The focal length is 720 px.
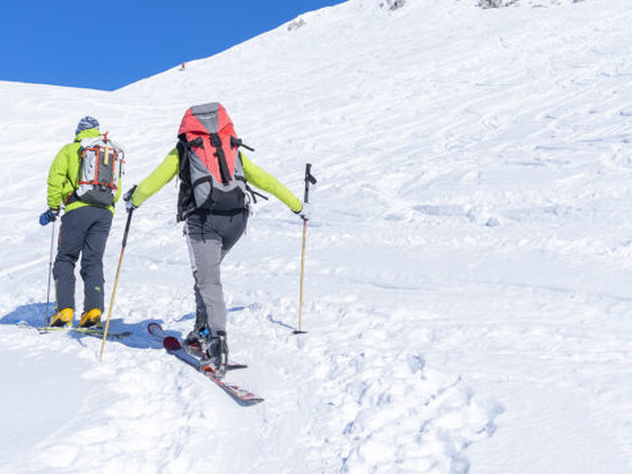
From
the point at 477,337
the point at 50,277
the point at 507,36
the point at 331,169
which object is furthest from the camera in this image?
the point at 507,36

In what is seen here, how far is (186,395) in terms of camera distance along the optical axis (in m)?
5.77

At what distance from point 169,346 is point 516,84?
1826 centimetres

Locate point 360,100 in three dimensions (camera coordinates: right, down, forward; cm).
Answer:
(155, -485, 2552)

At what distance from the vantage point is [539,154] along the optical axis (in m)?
13.8

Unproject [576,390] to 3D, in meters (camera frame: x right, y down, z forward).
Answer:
(1.70, 1.00, 4.88)

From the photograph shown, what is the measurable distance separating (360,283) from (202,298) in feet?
8.14

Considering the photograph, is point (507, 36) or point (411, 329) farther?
point (507, 36)

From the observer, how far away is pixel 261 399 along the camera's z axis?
548 cm

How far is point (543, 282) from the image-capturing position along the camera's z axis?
291 inches

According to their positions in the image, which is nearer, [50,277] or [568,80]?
[50,277]

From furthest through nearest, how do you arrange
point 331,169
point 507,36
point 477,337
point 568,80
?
point 507,36 > point 568,80 > point 331,169 > point 477,337

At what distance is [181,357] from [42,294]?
422 cm

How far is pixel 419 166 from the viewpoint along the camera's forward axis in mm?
15215

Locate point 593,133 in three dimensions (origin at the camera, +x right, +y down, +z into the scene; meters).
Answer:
(5.54, -2.08, 14.63)

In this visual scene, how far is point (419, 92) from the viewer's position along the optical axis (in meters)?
24.7

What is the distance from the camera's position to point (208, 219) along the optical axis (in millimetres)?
6303

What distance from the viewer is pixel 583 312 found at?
252 inches

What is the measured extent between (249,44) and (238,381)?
193ft

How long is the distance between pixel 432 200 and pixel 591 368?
7.19m

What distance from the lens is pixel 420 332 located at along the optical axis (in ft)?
20.8

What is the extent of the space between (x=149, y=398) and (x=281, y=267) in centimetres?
404
